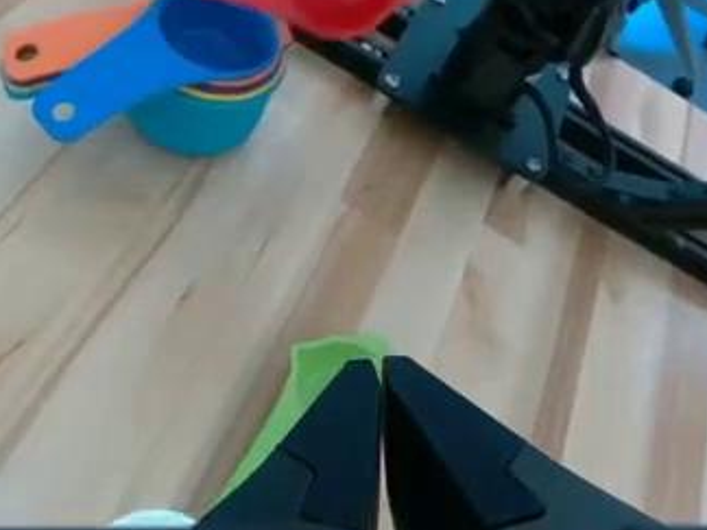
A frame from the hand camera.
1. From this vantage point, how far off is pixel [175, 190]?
38.5 cm
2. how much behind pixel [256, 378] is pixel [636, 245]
16.3 cm
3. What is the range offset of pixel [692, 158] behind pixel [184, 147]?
19.5 cm
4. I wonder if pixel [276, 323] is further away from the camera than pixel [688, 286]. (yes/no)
no
